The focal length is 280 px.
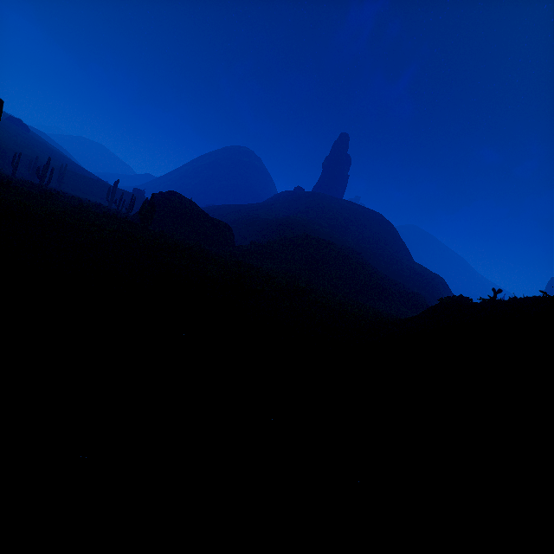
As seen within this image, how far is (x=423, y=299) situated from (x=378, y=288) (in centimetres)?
896

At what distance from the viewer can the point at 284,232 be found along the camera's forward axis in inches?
1769

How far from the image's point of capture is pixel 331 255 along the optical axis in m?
37.9

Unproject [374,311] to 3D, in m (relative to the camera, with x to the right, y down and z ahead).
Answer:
(8.15, 2.86, 23.19)

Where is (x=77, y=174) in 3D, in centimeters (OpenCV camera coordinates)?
(-4439, -2282, 6162)

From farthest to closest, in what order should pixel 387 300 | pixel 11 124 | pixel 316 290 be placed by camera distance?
pixel 11 124 > pixel 387 300 > pixel 316 290

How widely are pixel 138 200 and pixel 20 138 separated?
28887mm

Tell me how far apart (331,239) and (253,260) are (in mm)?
26463

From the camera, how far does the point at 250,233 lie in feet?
175

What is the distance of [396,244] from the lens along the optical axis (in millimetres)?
71188

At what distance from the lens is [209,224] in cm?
3167

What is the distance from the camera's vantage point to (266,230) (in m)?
50.8

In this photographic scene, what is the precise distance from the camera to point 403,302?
3822 centimetres

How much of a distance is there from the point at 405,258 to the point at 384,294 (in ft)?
122

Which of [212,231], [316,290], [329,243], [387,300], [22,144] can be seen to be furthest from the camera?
[22,144]

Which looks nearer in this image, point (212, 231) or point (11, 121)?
point (212, 231)

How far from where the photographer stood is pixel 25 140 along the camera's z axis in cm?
6525

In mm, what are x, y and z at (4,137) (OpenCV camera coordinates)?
(-55805, -28657, 56781)

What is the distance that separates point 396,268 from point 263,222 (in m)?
29.8

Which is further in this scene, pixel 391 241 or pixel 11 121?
pixel 11 121

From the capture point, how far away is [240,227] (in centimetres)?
5672

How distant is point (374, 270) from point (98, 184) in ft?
208

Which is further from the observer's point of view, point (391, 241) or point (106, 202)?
point (391, 241)
